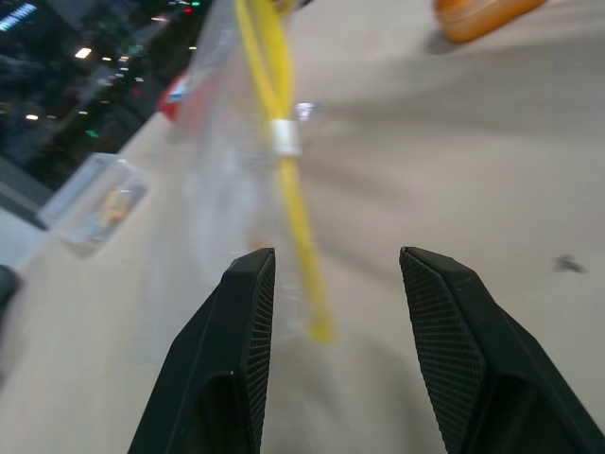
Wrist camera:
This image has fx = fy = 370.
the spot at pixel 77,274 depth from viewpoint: 37 cm.
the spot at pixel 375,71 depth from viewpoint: 28 cm.
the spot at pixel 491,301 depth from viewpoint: 7 cm.
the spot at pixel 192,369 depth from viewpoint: 6 cm.
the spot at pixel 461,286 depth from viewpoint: 7 cm.
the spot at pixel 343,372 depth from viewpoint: 14 cm.
